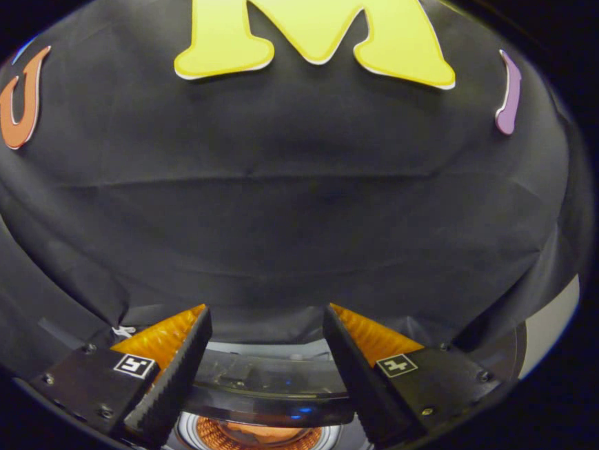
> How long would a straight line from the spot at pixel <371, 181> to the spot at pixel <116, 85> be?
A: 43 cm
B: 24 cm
A
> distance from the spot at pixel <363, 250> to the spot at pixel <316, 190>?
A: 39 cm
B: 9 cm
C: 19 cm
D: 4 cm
C
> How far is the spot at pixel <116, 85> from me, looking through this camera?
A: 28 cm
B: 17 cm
B
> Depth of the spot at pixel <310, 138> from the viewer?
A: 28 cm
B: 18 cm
A
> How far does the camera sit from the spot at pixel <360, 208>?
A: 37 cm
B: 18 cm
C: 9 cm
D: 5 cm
A
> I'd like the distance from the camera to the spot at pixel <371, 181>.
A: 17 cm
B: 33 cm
B
